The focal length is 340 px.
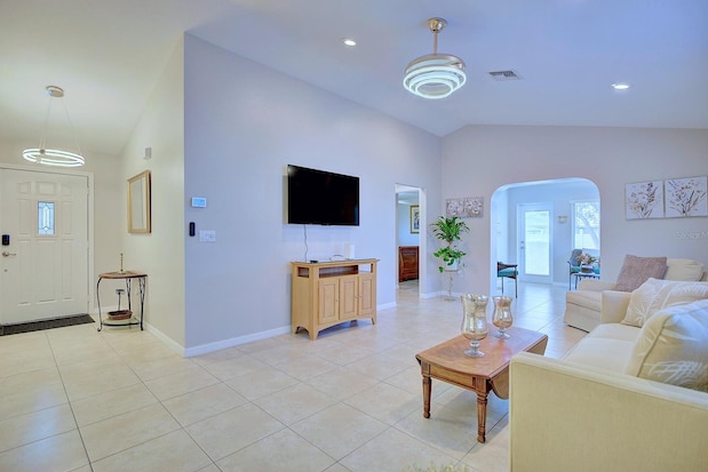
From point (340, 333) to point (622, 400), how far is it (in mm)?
3325

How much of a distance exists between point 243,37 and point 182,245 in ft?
7.16

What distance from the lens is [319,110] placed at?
4.58 metres

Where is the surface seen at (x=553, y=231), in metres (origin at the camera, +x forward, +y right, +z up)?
(8.26, 4.79, 0.11)

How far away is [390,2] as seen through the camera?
2.84 meters

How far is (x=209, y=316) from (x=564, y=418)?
3207 millimetres

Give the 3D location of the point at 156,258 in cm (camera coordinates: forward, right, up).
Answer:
(404, -234, -27)

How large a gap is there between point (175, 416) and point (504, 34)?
4018 mm

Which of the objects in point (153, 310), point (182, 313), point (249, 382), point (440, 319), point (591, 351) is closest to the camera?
point (591, 351)

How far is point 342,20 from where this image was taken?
3.16 m

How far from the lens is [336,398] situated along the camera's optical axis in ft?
8.30

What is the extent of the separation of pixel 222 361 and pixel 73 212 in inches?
150

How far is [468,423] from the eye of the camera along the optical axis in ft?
7.15

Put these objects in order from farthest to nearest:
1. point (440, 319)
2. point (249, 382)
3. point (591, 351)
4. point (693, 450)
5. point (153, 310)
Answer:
1. point (440, 319)
2. point (153, 310)
3. point (249, 382)
4. point (591, 351)
5. point (693, 450)

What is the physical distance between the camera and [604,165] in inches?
198

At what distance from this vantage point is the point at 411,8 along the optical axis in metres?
2.89

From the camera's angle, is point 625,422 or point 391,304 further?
point 391,304

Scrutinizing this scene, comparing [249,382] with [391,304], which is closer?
[249,382]

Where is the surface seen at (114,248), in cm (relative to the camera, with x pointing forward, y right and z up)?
(546, -382, -20)

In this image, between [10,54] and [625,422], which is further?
[10,54]

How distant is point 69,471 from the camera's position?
176 cm

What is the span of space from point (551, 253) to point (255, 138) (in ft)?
24.7

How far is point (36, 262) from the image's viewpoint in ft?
15.7
